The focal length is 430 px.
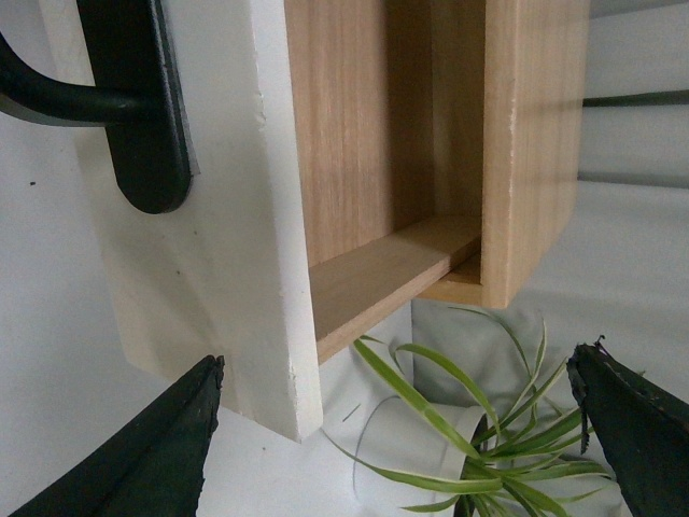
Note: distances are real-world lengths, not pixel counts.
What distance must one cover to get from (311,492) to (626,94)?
0.49 m

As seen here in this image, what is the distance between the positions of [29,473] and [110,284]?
170 millimetres

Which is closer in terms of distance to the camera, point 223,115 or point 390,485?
point 223,115

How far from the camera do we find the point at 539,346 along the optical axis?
1.609 ft

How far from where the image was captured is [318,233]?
20.3 cm

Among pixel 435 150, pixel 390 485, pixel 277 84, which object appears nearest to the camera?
pixel 277 84

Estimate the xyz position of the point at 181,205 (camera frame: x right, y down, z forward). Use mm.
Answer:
(-38, -14, 99)

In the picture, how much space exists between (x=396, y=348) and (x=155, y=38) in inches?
19.38

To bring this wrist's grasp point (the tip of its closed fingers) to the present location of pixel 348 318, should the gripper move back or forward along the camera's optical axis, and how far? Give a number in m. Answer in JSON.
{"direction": "forward", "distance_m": 0.044}

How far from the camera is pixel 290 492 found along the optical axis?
0.41m

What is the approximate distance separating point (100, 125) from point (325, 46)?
131 millimetres

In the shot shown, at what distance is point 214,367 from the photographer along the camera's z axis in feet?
0.32

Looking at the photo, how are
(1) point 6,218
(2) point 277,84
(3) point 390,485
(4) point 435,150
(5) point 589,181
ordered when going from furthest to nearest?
1. (3) point 390,485
2. (5) point 589,181
3. (4) point 435,150
4. (1) point 6,218
5. (2) point 277,84

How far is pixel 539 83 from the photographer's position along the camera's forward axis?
0.20m

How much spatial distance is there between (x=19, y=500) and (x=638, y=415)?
11.20 inches

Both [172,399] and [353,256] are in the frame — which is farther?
[353,256]

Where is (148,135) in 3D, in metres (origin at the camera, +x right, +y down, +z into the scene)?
(-0.043, -0.028, 0.094)

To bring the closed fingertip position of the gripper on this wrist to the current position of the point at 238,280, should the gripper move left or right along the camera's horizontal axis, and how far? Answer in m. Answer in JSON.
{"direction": "left", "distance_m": 0.032}

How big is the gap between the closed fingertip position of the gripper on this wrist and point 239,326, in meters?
0.03

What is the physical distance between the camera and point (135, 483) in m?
0.07

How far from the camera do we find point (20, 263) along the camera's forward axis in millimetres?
214

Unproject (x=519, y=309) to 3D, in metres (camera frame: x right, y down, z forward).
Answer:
(0.205, 0.054, 0.502)

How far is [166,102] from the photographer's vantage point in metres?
0.09

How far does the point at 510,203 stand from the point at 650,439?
0.11 metres

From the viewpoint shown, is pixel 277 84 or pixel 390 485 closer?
pixel 277 84

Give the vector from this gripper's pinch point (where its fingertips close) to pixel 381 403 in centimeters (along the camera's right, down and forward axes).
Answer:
(4.0, 15.8, 45.2)

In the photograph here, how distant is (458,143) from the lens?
287 mm
